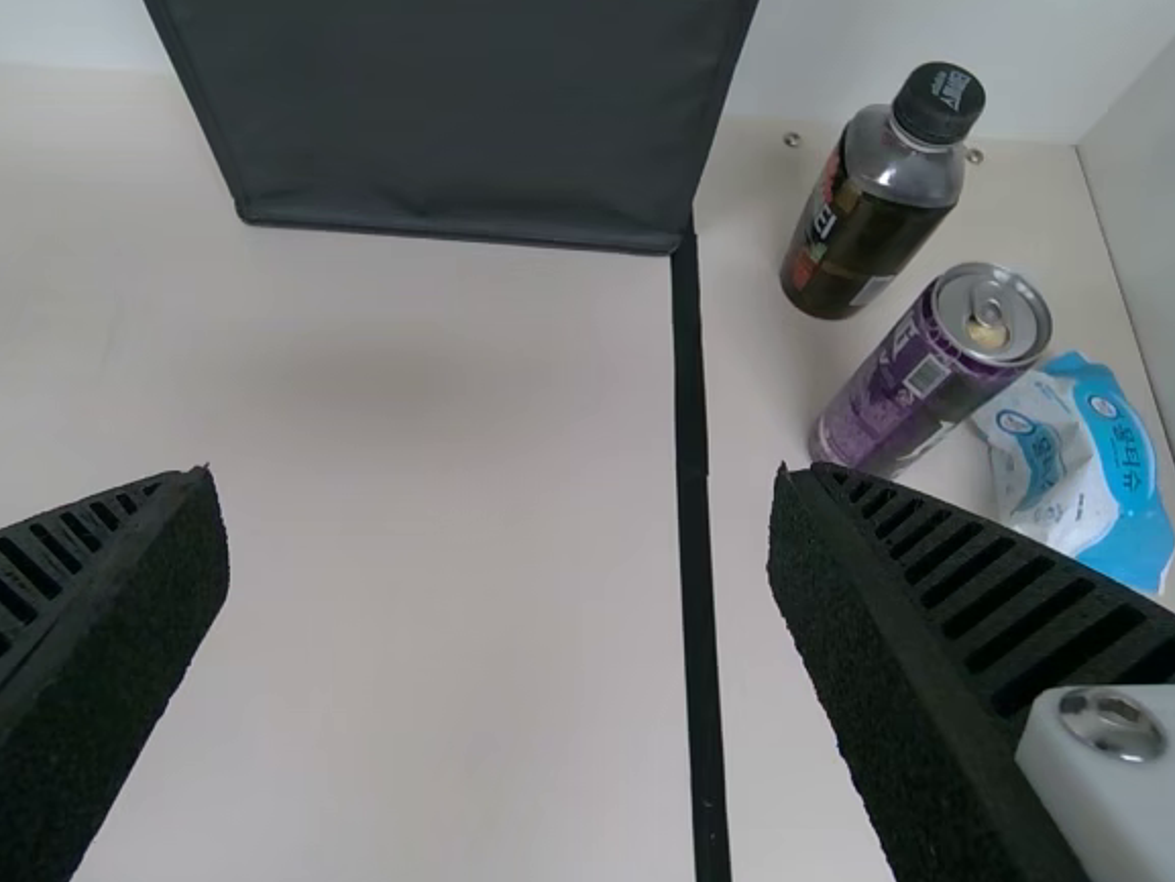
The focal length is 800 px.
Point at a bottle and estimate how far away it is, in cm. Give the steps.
Location: (880, 204)
Edges: (823, 318), (951, 63)
Size in pixels = sqrt((951 - 823)^2 + (318 - 63)^2) = 285 px
Real size ≈ 16.7 cm
Distance = focal length * real size / size in pixels = 800 * 16.7 / 285 = 46.9 cm
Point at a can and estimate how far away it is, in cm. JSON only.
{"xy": [931, 365], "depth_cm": 36.1}
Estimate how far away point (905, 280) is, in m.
0.552
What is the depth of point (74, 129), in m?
0.554
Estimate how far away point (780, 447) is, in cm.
48.8
